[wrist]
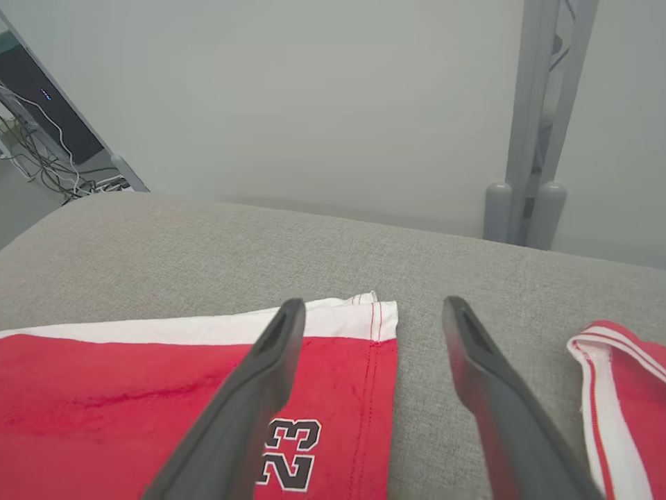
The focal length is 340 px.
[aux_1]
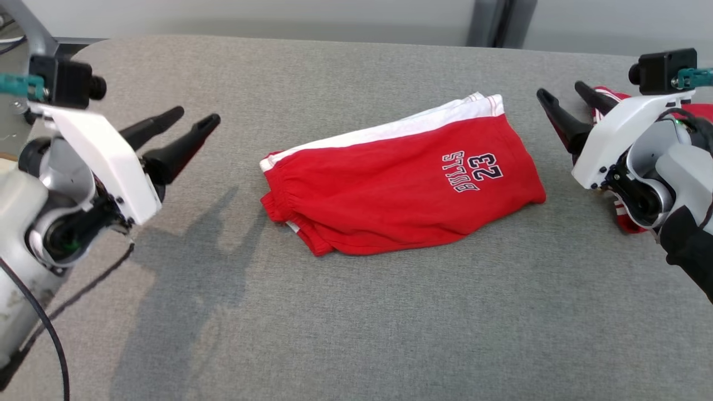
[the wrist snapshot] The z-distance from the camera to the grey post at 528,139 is 0.428 m.
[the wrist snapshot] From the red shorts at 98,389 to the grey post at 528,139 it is 0.513 m.
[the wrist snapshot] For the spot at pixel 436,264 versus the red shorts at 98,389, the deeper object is the spot at pixel 436,264.
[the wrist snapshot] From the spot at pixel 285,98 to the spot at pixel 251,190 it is 0.277 m.
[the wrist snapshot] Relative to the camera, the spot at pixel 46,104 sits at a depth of 1.243 m.
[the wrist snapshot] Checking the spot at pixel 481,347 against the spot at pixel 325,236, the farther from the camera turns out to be the spot at pixel 325,236.
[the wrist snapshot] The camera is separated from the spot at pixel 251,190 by 0.791 m.
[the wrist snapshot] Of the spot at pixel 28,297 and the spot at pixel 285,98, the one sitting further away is the spot at pixel 285,98.
